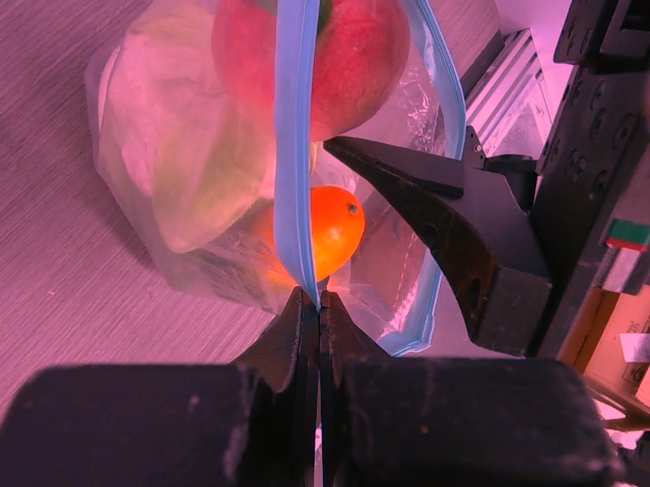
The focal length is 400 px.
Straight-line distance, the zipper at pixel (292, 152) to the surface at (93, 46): 26.7 cm.
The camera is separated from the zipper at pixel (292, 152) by 11.0 cm.
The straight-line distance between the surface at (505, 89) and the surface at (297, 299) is 61.3 cm.
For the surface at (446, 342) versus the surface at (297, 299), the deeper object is the surface at (446, 342).
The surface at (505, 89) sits 60.7 cm from the camera.
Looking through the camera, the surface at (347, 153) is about 15.9 cm away.
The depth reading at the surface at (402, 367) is 3.4 cm.
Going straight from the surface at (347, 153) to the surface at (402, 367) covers 13.3 cm.
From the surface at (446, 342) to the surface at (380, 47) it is 54.7 cm.
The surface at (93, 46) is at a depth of 28.7 cm.
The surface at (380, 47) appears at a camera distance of 13.5 cm.
